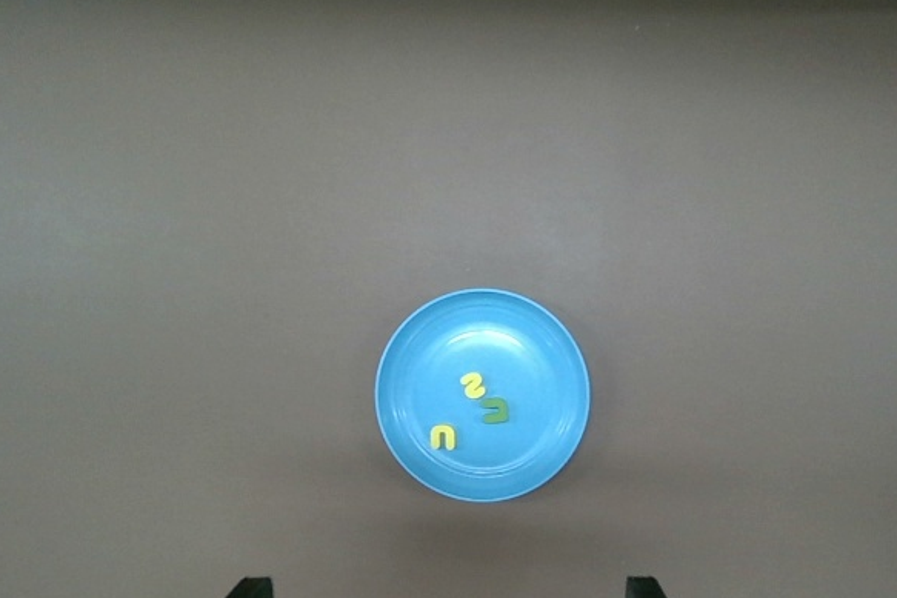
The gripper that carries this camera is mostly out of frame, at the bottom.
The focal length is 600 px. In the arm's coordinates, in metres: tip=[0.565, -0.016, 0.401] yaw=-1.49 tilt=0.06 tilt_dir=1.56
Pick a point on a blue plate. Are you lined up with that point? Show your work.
Blue plate: pixel (482, 385)
Spot straight below the gripper: (506, 395)
Offset right in the image ~ -0.022 m
Offset up in the image ~ 0.010 m
Image right, in the arm's axes = (cos(yaw), sin(yaw)) = (cos(-1.49), sin(-1.49)) = (0.081, -0.997)
Image up, in the arm's axes = (-sin(yaw), cos(yaw)) = (0.997, 0.081)
Move = offset right * image right + offset up * image up = -0.022 * (0.081, -0.997) + 0.010 * (0.997, 0.081) = (0.008, 0.023) m
New position = tip + move = (0.565, -0.016) + (0.008, 0.023) = (0.573, 0.007) m
Length of the move = sqrt(0.008**2 + 0.023**2) = 0.024 m
Lined up (within 0.02 m)? 0.024 >= 0.02, so no
